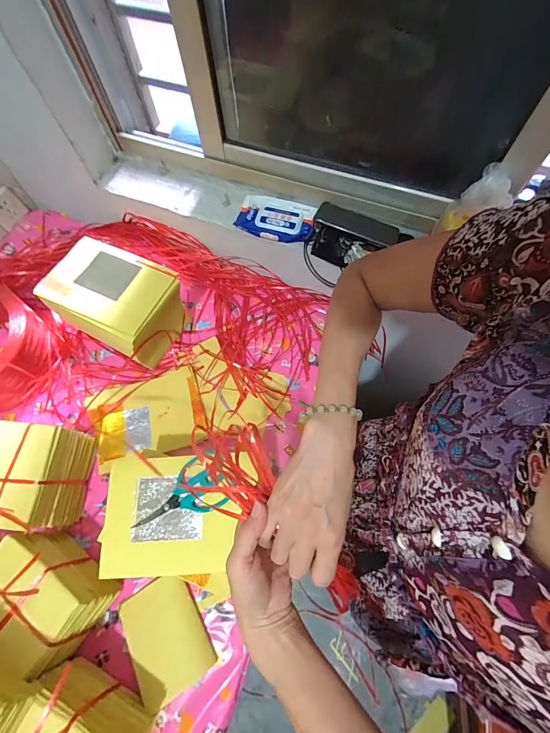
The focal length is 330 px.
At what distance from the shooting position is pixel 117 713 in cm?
45.5

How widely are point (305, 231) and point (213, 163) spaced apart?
26.1cm

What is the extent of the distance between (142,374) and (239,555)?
1.762 feet

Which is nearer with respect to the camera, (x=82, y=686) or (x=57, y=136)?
(x=82, y=686)

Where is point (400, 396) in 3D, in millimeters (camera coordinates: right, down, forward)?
(410, 97, 1060)

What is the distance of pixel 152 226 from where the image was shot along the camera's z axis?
0.80m

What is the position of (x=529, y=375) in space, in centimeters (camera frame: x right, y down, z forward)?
(15.8, 0.6, 20.2)

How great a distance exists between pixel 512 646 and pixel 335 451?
16.7cm

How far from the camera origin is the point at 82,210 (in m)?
0.91

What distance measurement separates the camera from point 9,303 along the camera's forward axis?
688 millimetres

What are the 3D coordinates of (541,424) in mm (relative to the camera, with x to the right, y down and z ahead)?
(157, 34, 191)

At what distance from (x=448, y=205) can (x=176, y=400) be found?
639 millimetres

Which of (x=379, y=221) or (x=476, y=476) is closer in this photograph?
(x=476, y=476)

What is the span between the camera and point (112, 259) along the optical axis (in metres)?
0.66

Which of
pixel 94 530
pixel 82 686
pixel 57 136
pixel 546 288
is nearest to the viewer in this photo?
pixel 546 288

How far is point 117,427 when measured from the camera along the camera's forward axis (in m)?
0.69

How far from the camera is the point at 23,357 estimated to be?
2.300ft

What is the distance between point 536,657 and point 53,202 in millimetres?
1253

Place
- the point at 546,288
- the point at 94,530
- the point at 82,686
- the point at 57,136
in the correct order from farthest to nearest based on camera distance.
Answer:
1. the point at 57,136
2. the point at 94,530
3. the point at 82,686
4. the point at 546,288

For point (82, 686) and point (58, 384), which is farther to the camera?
point (58, 384)

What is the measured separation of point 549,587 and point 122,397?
0.71 m

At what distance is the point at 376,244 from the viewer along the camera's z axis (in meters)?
0.63

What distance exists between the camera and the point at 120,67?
2.505 ft
